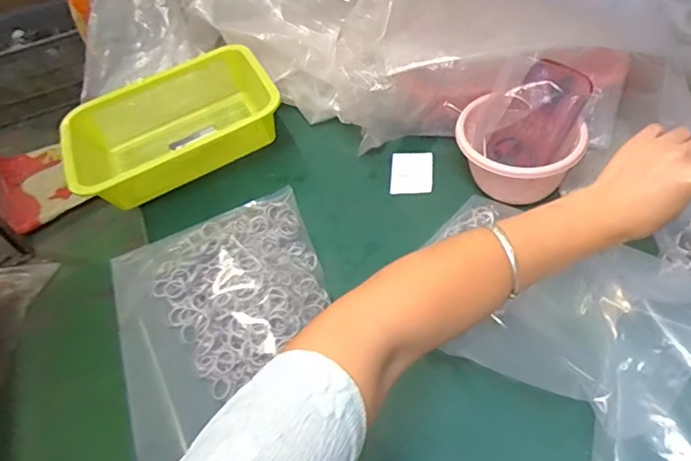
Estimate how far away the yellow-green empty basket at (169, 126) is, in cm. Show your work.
Opposite edges: (64, 175), (277, 88)
True size ≈ 31.6 cm
Size in pixels = sqrt((277 - 64)^2 + (175 - 88)^2) = 230 px
Focal length ≈ 510 px
Distance = focal length * true size / size in pixels = 510 * 31.6 / 230 = 70.1 cm
